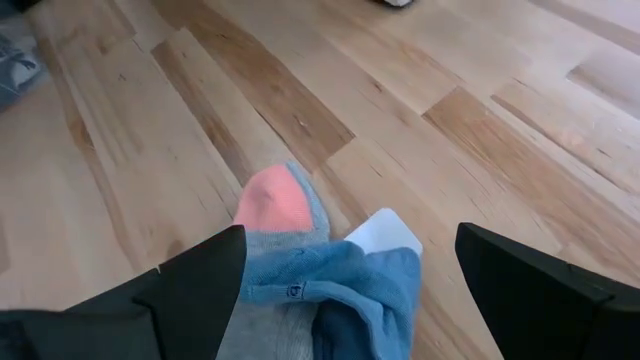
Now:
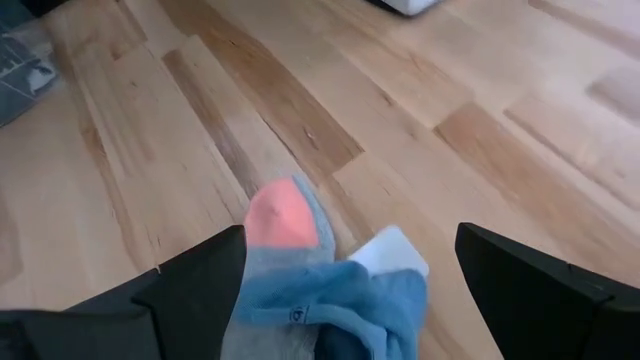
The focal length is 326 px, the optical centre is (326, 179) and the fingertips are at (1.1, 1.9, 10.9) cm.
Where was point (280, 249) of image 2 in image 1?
[276, 233]
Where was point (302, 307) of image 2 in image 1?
[299, 283]
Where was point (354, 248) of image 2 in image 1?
[349, 230]
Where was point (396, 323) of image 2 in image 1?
[392, 298]
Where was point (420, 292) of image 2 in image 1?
[414, 269]
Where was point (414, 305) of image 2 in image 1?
[409, 281]
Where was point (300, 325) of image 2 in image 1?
[298, 303]
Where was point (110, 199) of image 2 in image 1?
[100, 192]
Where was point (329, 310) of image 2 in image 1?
[326, 286]
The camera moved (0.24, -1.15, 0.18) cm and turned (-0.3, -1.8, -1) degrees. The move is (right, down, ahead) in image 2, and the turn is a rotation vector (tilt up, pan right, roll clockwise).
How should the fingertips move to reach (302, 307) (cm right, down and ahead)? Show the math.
In image 1: (299, 283)
Lens distortion: small
Without the rotation = (299, 283) rotated by (0.3, 1.8, 1) degrees = (308, 281)
Parallax in y = 281 - 307 = -26 px
Pixels from centre = 281 - 179 = 102 px
Depth = (focal length * move down - pixels from centre * move ahead) / parallax = (326 * (-1.15) - 102 * 0.18) / (-26) = (-374.9 - 18.36) / (-26) = -393.26 / (-26) = 15.1 cm
Right of the camera = (x - centre x) * depth / focal length = (302 - 326) * 15.1 / 326 = -1.1 cm
Down from the camera = (y - centre y) * depth / focal length = (307 - 179) * 15.1 / 326 = 5.9 cm
Offset = (right, down, depth) - fingertips = (-1.1, 5.9, 15.1) - (1.1, 1.9, 10.9) = (-2.2, 4.0, 4.2) cm
Is that point where the fingertips would close? no
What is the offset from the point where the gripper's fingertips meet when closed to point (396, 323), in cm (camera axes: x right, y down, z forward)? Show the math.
In image 1: (392, 298)
Lens distortion: small
Without the rotation = (392, 298) rotated by (0.3, 1.8, 1) degrees = (401, 298)
Parallax in y = 298 - 323 = -25 px
Pixels from centre = 298 - 179 = 119 px
Depth = (focal length * move down - pixels from centre * move ahead) / parallax = (326 * (-1.15) - 119 * 0.18) / (-25) = (-374.9 - 21.42) / (-25) = -396.32 / (-25) = 15.9 cm
Right of the camera = (x - centre x) * depth / focal length = (396 - 326) * 15.9 / 326 = 3.4 cm
Down from the camera = (y - centre y) * depth / focal length = (323 - 179) * 15.9 / 326 = 7.0 cm
Offset = (right, down, depth) - fingertips = (3.4, 7.0, 15.9) - (1.1, 1.9, 10.9) = (2.3, 5.1, 5.0) cm
Is that point where the fingertips would close? no
